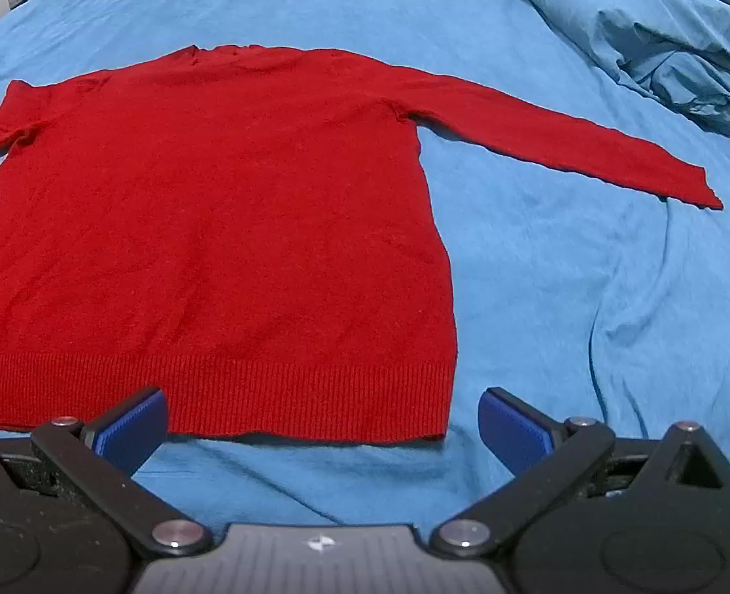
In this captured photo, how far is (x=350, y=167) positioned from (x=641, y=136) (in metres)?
0.40

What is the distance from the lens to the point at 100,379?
0.956ft

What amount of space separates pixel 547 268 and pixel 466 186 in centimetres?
11.5

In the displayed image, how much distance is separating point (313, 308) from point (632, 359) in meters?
0.25

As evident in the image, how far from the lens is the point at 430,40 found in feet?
2.21

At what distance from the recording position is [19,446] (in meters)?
0.07

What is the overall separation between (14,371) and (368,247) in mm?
292

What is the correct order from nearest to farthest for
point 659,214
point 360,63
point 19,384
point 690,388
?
point 19,384 < point 690,388 < point 659,214 < point 360,63

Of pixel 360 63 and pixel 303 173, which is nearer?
pixel 303 173

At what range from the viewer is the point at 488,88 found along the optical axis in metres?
0.57

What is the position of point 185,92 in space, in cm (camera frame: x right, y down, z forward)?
(-21.6, -25.0, 52.7)

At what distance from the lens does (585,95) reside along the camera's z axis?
59.3 cm

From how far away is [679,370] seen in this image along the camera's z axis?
339 millimetres

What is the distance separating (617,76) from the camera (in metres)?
0.60

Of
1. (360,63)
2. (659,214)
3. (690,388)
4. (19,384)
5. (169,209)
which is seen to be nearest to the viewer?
(19,384)

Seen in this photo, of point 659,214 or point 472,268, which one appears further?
point 659,214

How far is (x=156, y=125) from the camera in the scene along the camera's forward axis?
47.8cm

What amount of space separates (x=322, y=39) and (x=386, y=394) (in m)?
0.57

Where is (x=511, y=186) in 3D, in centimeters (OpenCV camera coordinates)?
(14.6, -10.8, 45.8)

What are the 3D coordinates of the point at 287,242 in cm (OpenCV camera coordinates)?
(-6.1, -4.3, 38.2)

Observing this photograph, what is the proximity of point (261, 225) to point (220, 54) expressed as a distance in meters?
0.37

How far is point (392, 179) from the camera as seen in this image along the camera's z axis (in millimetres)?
443

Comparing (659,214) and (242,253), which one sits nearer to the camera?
(242,253)
